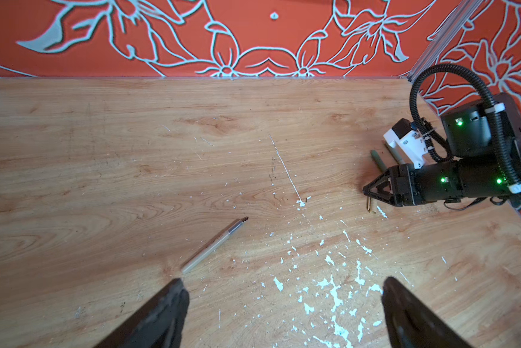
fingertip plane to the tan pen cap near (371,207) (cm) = 28.6
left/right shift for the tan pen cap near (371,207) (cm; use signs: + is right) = 19.1
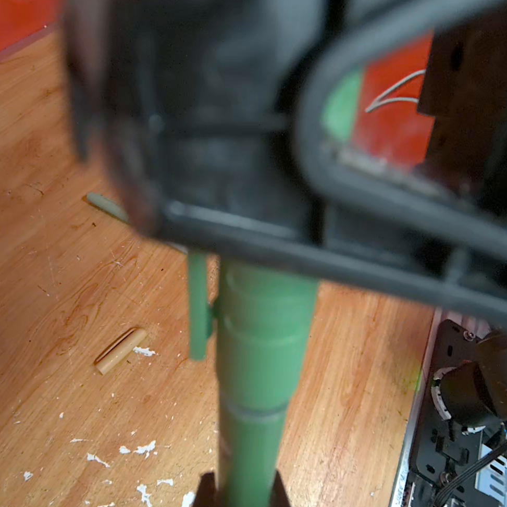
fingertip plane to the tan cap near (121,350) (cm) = 23.1
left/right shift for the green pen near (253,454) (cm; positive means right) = 0.4
